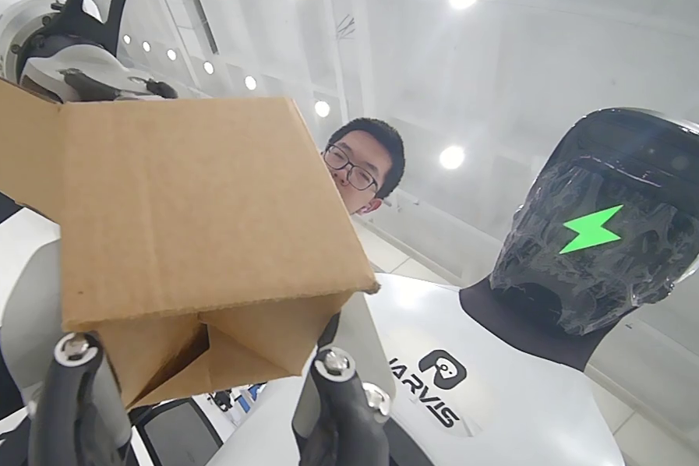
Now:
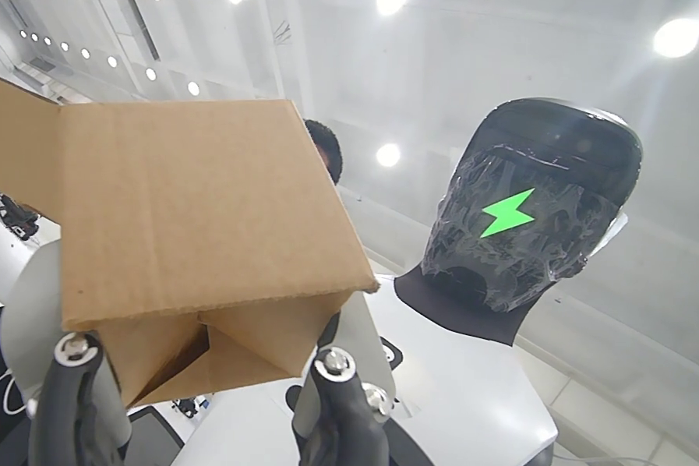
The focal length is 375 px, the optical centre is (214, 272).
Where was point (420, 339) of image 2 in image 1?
[484, 356]
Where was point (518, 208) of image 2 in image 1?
[603, 225]
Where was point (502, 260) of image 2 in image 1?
[581, 279]
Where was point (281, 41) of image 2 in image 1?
[345, 36]
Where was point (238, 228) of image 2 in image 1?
moved
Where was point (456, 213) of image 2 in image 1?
[534, 225]
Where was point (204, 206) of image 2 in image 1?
moved
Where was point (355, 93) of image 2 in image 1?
[421, 92]
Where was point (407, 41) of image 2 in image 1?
[481, 38]
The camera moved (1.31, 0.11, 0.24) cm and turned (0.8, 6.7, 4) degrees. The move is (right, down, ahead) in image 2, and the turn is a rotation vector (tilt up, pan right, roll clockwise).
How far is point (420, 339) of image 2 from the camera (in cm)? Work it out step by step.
Match in image 1: (484, 356)
Lens distortion: too large to triangulate
Depth by eye ~ 32.3 cm
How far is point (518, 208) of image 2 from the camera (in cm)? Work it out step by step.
Match in image 1: (603, 225)
Lens distortion: too large to triangulate
Depth by eye ~ 34.9 cm
